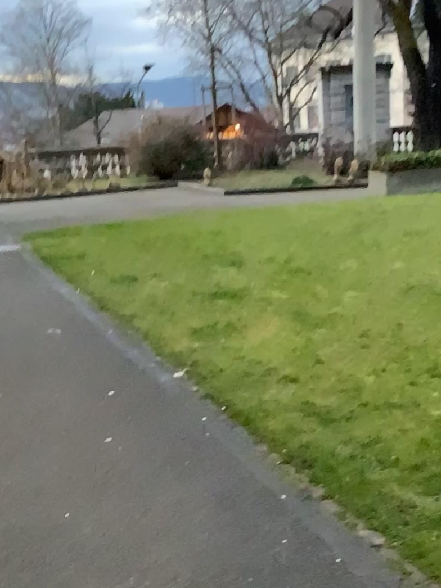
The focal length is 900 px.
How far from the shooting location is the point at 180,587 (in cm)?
295

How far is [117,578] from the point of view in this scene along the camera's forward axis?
3.04 metres

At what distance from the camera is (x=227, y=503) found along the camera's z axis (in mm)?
3640

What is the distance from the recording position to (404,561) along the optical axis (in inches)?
118

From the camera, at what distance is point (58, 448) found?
442 cm

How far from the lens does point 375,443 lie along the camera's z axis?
4053 millimetres
